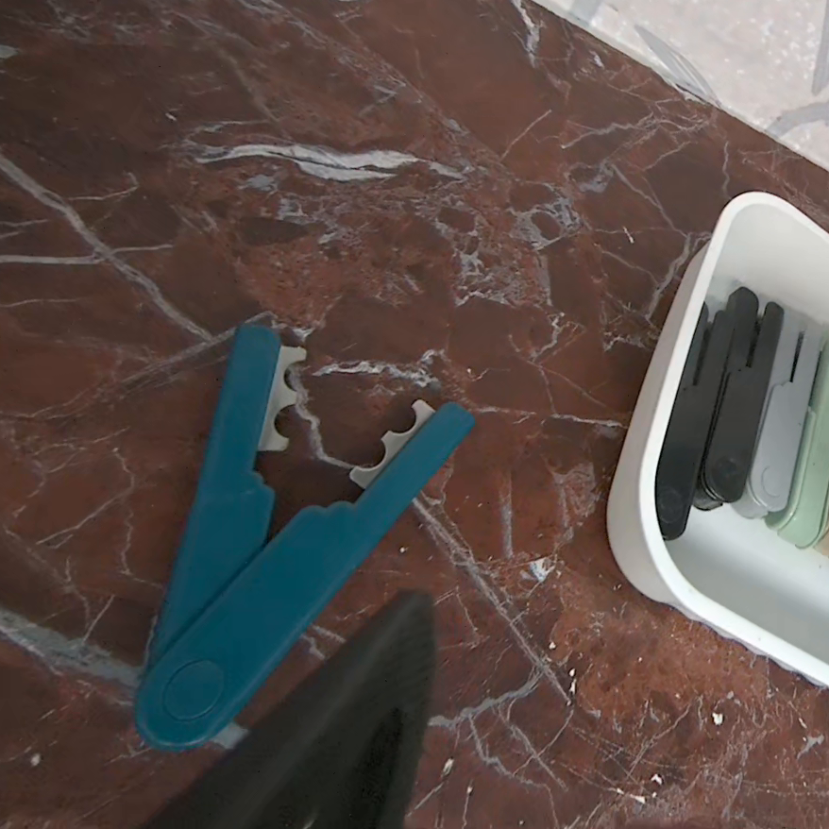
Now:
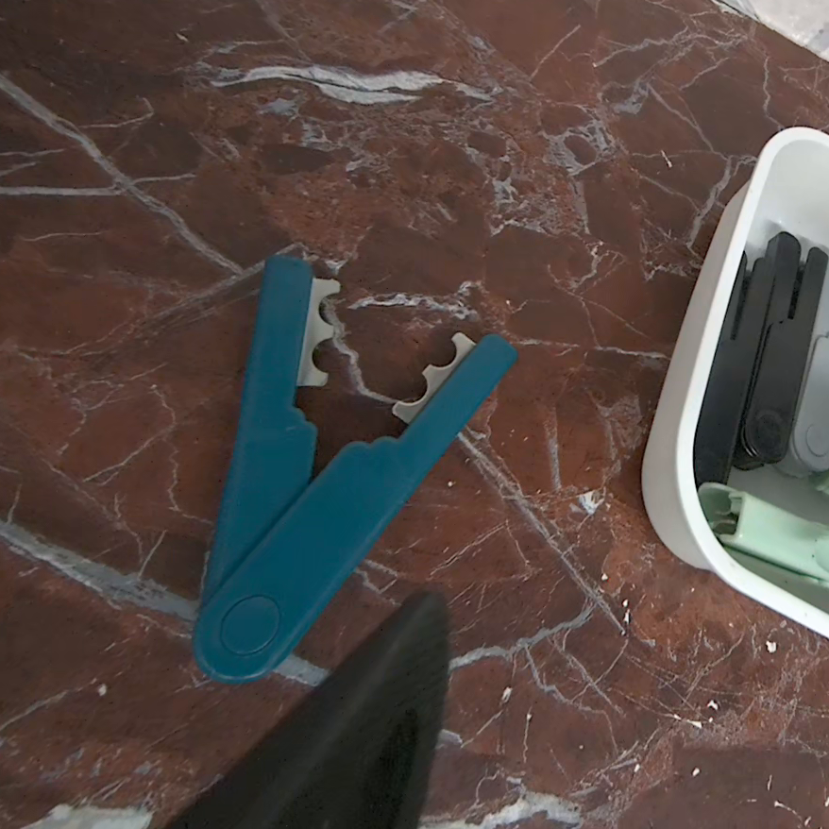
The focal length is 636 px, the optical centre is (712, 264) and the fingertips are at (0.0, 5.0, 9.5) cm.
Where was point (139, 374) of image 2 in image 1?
[102, 437]
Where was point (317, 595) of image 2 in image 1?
[263, 661]
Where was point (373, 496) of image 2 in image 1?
[326, 560]
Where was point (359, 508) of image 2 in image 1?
[311, 572]
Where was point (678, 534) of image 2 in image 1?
[643, 571]
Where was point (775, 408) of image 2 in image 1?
[733, 451]
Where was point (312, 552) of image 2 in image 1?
[261, 616]
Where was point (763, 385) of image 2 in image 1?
[722, 430]
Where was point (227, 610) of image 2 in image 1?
[172, 673]
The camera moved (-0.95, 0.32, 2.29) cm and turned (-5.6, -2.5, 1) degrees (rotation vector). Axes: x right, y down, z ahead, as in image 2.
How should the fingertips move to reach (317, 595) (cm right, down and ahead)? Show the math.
Same point in image 1: (263, 661)
Lens distortion: small, but non-square pixels can throw off triangulation
Estimated depth: about 22.0 cm
Right of the camera: about -13.7 cm
Down from the camera: about 10.7 cm
Offset = (right, down, depth) - fingertips = (-13.7, 10.7, 22.0) - (0.0, 5.0, 9.5) = (-13.7, 5.7, 12.5) cm
Between the fingers? no
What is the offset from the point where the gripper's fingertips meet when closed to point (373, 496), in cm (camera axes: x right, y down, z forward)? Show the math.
Same point in image 1: (326, 560)
Lens distortion: small
Corrected for the turn = (326, 560) rotated by (5.6, 2.5, -1) degrees = (381, 487)
Parallax in y = 487 - 496 = -9 px, too small to triangulate
Estimated depth: about 23.9 cm
Right of the camera: about -12.8 cm
Down from the camera: about 8.2 cm
Offset = (right, down, depth) - fingertips = (-12.8, 8.2, 23.9) - (0.0, 5.0, 9.5) = (-12.8, 3.2, 14.4) cm
Between the fingers? no
